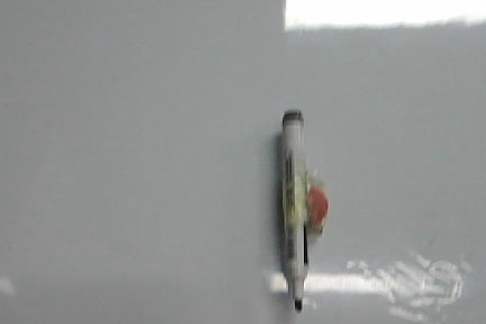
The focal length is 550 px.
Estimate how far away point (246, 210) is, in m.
0.382
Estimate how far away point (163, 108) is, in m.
0.396
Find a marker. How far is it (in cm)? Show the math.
Pixel: (293, 123)
Opposite edges: (292, 111), (297, 310)
Size in pixels = √((297 − 292)² + (310 − 111)²) = 199 px
True size ≈ 13.3 cm
Depth = focal length × true size ÷ size in pixels = 550 × 13.3 ÷ 199 = 36.8 cm
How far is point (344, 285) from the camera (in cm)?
37.2
